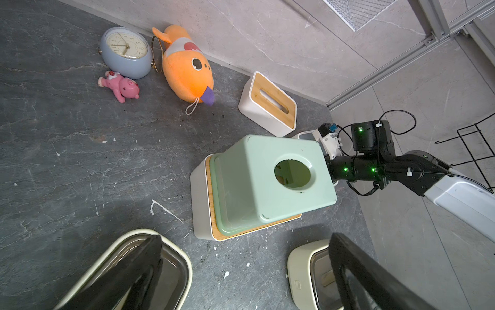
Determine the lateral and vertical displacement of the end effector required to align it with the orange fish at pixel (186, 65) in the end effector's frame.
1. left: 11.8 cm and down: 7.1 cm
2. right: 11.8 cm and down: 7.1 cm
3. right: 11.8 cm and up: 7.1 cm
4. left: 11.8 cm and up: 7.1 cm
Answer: 4
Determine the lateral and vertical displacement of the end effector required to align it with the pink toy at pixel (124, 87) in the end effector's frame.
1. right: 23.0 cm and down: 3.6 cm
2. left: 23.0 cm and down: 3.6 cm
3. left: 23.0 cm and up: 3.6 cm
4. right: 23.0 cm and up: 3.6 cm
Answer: 3
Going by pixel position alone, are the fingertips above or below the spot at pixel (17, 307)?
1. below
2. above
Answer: 2
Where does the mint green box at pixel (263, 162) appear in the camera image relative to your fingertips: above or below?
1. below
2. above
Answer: 2
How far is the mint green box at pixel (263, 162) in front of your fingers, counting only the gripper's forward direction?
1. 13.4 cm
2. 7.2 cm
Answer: 1
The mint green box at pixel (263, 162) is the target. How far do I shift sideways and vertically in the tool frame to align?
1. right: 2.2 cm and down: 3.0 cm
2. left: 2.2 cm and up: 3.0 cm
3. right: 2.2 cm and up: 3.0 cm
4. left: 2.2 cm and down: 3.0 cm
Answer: 1
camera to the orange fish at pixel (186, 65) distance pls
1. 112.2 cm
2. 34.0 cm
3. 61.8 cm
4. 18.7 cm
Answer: 2
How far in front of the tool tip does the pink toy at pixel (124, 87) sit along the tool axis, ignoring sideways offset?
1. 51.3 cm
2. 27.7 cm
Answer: 2
